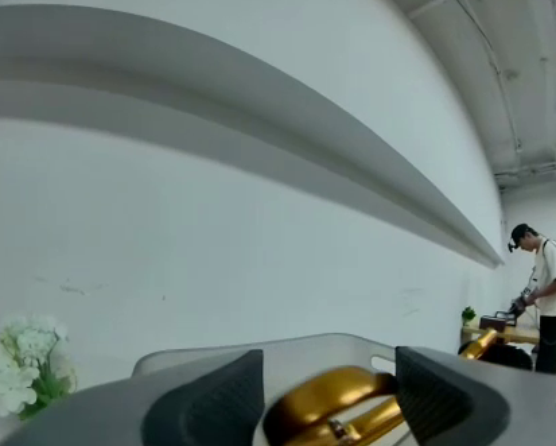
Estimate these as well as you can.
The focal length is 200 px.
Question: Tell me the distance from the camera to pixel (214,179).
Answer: Approx. 44.6cm.

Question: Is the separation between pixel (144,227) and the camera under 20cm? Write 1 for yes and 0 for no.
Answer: 0

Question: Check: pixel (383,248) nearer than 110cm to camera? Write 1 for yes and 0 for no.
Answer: 1

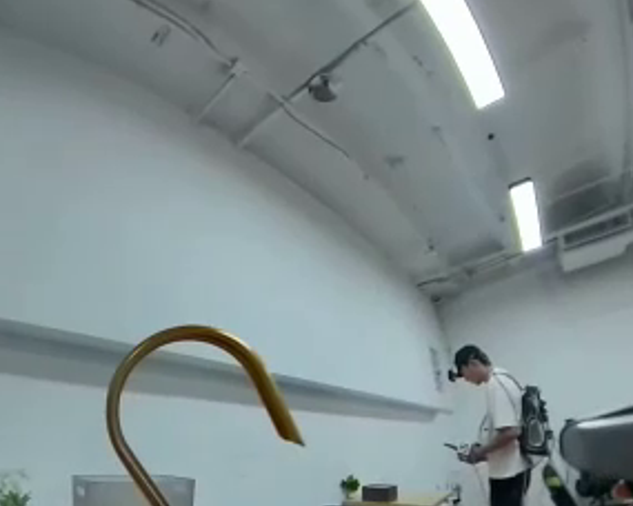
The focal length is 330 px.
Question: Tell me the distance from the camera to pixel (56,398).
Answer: Approx. 84.0cm.

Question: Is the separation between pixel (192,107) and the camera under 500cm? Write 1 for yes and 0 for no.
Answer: 1

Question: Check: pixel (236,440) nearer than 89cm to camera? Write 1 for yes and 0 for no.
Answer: 0

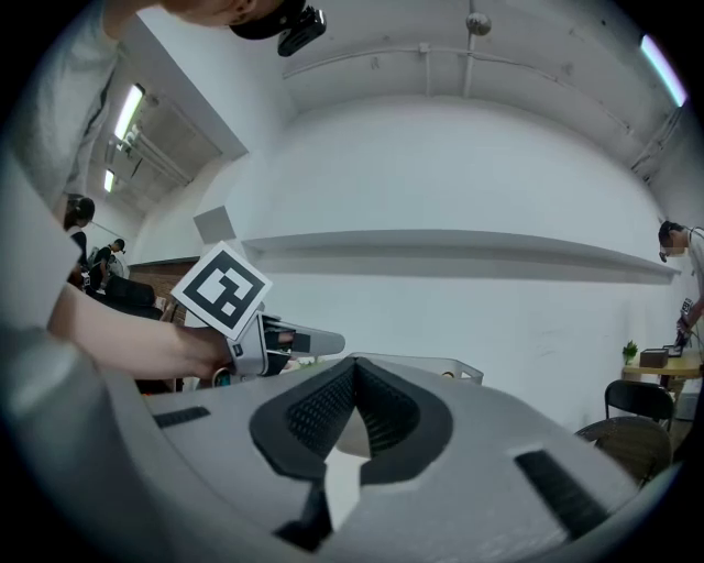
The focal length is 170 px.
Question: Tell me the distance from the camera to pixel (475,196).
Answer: Approx. 62.5cm.

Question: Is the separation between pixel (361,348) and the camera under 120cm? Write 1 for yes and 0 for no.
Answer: 1

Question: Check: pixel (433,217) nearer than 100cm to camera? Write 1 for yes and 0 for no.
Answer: 1

